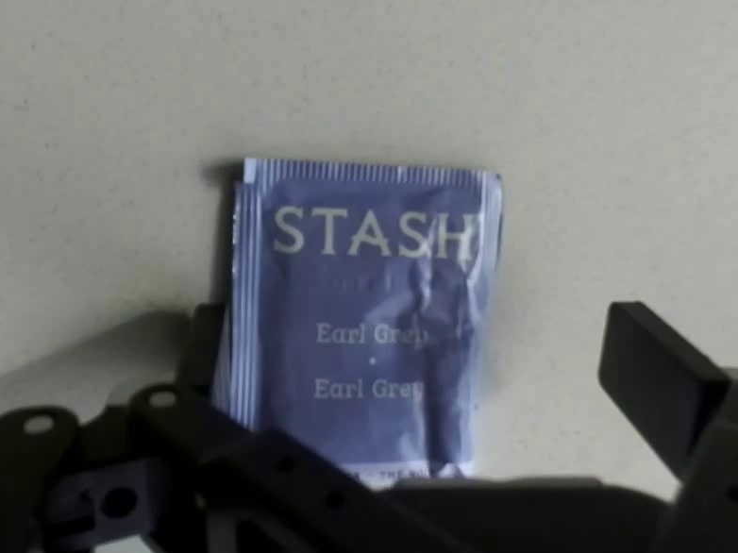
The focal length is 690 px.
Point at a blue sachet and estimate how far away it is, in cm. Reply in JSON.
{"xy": [367, 240], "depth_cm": 15.6}
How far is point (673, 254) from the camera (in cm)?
17.9
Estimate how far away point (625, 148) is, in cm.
17.5
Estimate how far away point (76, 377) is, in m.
0.157
